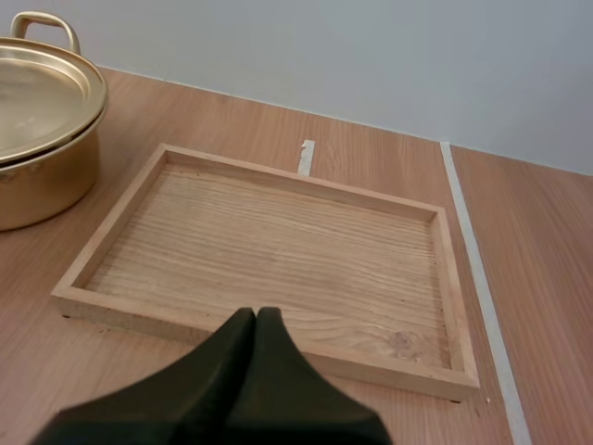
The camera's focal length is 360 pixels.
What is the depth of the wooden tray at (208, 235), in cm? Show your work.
Physical span ≈ 26.3 cm
Edge pixels: (99, 226), (463, 307)
Apparent span = √((463 − 99)² + (307 − 226)²) = 373 px
Distance = focal length × physical span / apparent span = 360 × 26.3 / 373 = 25.4 cm
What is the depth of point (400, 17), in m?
0.354
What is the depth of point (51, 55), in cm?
29.5
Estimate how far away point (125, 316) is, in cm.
21.5
